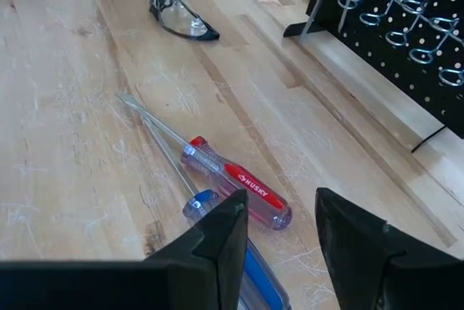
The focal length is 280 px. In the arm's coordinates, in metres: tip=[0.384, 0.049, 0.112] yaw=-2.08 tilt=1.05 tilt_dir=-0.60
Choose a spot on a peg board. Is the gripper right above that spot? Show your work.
Peg board: pixel (463, 104)
Spot straight below the gripper: (243, 284)
Gap right in the picture: about 0.246 m
Gap up in the picture: about 0.193 m
Picture right, in the arm's axes = (cos(yaw), sin(yaw)) = (cos(-2.08), sin(-2.08)) = (-0.487, -0.873)
Picture up, in the arm's axes = (-sin(yaw), cos(yaw)) = (0.873, -0.487)
Move = gap right * picture right + gap up * picture up = 0.246 * (-0.487, -0.873) + 0.193 * (0.873, -0.487) = (0.049, -0.309) m
New position = tip + move = (0.384, 0.049) + (0.049, -0.309) = (0.433, -0.260) m
Length of the move = sqrt(0.049^2 + (-0.309)^2) = 0.313 m
Lined up (within 0.02 m)? 0.313 >= 0.02, so no
